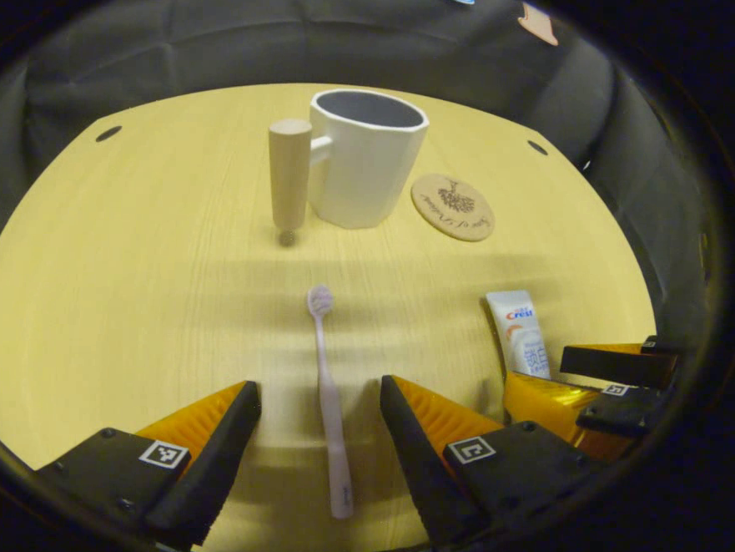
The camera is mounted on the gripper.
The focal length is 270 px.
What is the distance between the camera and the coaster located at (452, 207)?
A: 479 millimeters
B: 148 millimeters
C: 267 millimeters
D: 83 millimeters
C
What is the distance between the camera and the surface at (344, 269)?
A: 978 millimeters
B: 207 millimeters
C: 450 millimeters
B
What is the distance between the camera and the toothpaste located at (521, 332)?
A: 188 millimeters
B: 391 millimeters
A
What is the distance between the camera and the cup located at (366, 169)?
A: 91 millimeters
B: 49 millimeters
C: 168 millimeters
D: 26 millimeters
C
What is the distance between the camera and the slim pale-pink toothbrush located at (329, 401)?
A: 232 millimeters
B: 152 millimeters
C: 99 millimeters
B
